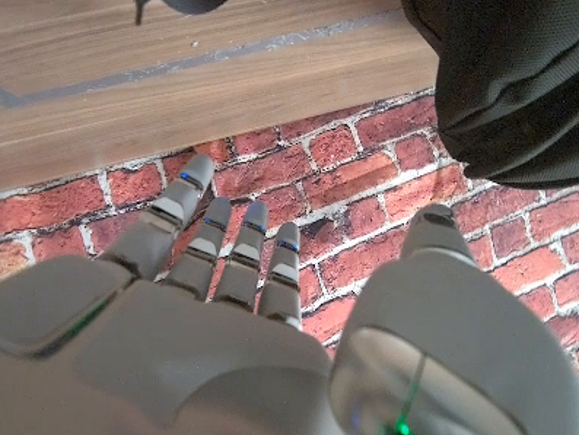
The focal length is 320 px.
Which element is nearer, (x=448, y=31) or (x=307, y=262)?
(x=448, y=31)

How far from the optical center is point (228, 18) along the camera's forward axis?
285mm

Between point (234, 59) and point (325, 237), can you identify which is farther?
point (325, 237)

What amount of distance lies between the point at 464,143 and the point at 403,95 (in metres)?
0.453

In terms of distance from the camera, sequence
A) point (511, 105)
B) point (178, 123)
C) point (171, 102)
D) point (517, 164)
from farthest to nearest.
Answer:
1. point (178, 123)
2. point (171, 102)
3. point (517, 164)
4. point (511, 105)

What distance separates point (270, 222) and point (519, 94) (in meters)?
0.422

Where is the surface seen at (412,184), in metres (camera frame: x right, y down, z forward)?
(0.231, -0.057, 0.628)

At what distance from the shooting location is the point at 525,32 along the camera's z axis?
0.156 m

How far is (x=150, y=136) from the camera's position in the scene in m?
0.481

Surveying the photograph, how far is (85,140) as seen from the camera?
0.431m

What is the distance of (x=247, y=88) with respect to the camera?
41.7 cm

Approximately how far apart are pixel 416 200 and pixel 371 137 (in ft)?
0.460

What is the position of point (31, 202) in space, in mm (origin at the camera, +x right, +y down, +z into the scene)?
(-444, -24, 537)

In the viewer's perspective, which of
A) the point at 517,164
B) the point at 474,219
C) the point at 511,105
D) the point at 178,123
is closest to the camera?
the point at 511,105

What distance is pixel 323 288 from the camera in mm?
571

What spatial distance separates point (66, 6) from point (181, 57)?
0.108 m

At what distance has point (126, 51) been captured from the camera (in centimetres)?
28.4

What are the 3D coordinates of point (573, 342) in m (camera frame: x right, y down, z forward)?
(0.562, 0.229, 0.664)

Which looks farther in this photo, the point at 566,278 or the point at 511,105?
the point at 566,278

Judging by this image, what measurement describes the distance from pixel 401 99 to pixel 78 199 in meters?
0.617

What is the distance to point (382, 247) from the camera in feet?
1.992

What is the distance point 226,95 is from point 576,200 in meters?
0.722

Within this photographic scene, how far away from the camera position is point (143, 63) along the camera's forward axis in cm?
30.7
